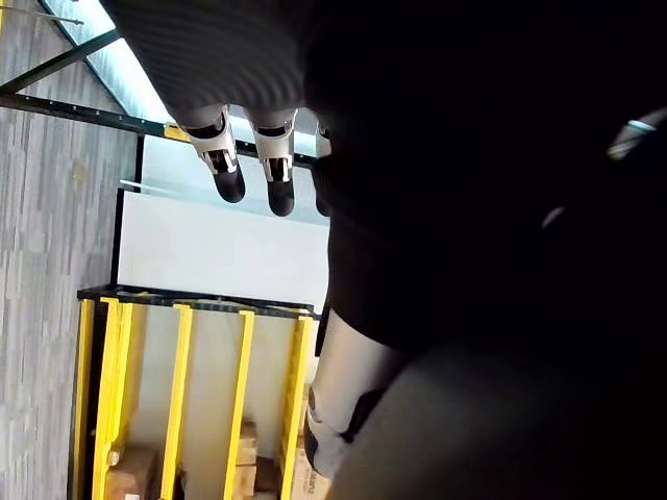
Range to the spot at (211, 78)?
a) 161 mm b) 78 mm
b) 78 mm
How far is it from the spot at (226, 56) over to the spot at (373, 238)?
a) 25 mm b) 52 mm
b) 52 mm
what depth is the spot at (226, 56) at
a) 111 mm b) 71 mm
b) 71 mm
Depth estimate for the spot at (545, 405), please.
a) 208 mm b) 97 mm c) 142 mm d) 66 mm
d) 66 mm
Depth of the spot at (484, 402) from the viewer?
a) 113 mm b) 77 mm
b) 77 mm
